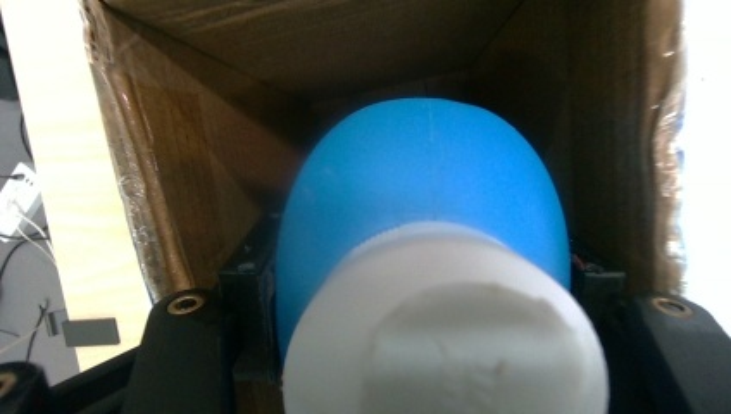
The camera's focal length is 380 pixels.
| distance from camera to point 119,263 | 27.8 cm. |
| camera-to-point 85,144 distance | 26.8 cm. |
| point 121,90 depth estimate | 7.0 cm. |
| measured depth of point 192,154 | 9.0 cm. |
| depth reading for point 568,152 | 8.4 cm. |
| camera depth of point 71,190 | 27.4 cm. |
